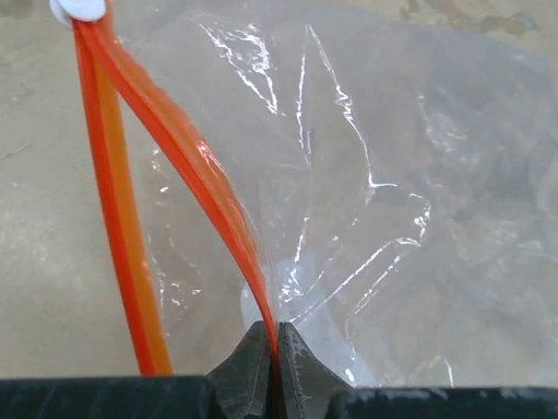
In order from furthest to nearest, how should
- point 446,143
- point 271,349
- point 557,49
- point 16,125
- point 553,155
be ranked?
point 557,49, point 553,155, point 446,143, point 16,125, point 271,349

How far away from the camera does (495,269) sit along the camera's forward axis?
0.287 m

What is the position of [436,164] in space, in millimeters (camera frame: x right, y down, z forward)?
(98, -28, 295)

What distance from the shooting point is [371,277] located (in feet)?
0.862

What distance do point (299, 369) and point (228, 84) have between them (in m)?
0.212

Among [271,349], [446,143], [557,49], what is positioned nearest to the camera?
[271,349]

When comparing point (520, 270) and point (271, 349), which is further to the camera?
point (520, 270)

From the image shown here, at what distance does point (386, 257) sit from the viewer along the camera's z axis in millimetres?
268

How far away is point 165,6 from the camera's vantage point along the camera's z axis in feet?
0.930

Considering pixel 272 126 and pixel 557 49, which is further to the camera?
pixel 557 49

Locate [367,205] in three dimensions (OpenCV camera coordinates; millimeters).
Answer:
(51, -2, 274)

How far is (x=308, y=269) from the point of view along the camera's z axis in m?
0.255

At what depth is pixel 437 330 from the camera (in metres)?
0.266

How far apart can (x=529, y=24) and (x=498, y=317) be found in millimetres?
225

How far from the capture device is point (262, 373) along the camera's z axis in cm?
9.6

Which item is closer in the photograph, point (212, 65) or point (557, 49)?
point (212, 65)

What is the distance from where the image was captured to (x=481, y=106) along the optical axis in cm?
31.9

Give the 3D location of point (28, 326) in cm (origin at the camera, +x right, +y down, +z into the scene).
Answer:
(-11.7, 5.5, 22.0)

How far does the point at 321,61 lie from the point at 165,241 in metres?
0.146

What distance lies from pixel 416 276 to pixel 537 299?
84 mm

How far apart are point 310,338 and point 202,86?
0.500 feet

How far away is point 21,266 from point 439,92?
0.878ft

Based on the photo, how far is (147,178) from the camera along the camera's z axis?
0.251m
